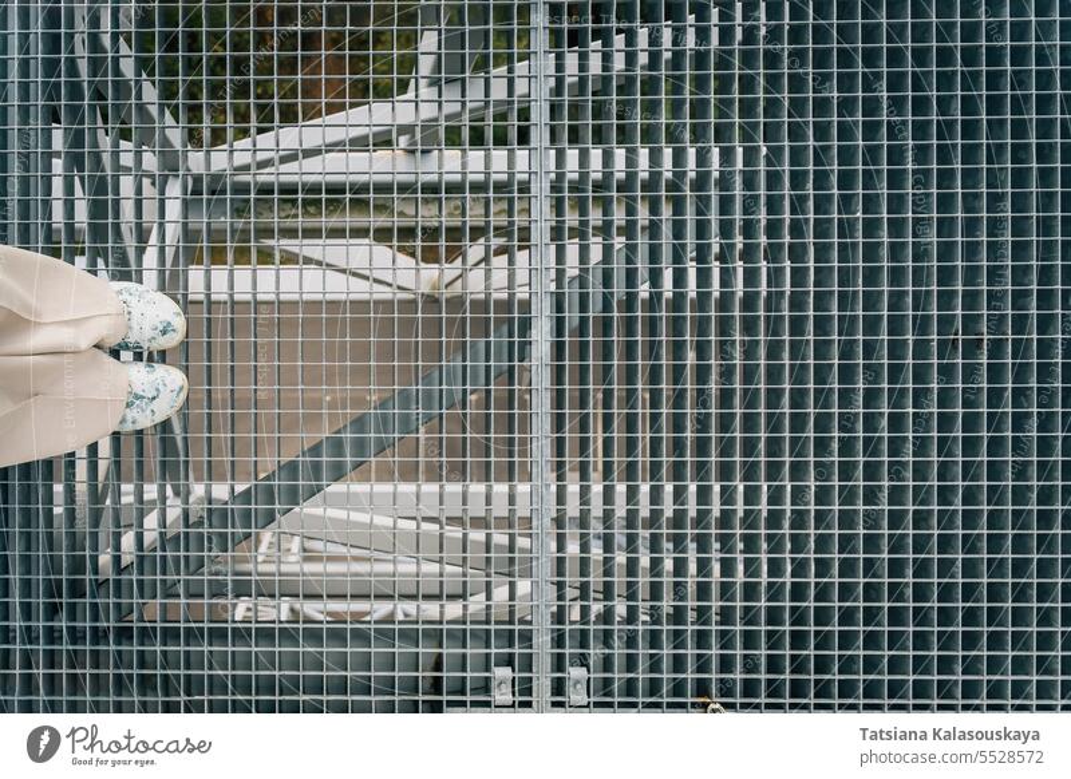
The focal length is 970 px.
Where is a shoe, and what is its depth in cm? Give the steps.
Location: (149, 319)
Opposite edges: (118, 281), (172, 345)
Span in pixels = sqrt((172 - 118)^2 + (345 - 281)^2) = 84 px
True span ≈ 12.0 cm
Depth = focal length * true span / span in pixels = 970 * 12.0 / 84 = 138.6 cm
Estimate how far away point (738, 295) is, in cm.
149.6
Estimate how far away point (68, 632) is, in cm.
154.0
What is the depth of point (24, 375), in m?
1.295
